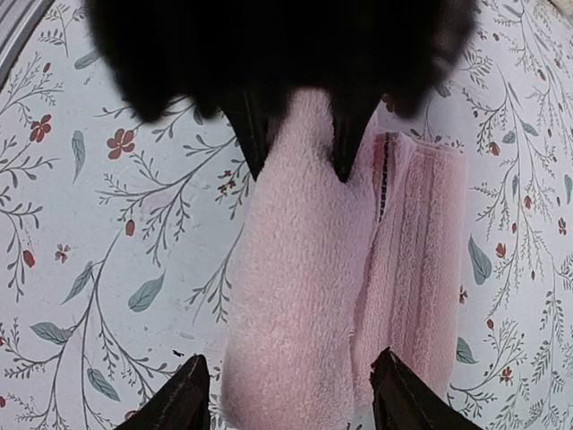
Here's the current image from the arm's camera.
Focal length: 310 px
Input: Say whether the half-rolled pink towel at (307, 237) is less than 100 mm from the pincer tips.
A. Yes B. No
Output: A
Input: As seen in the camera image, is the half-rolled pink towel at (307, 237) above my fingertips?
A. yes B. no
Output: A
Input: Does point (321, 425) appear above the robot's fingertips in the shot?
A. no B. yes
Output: A
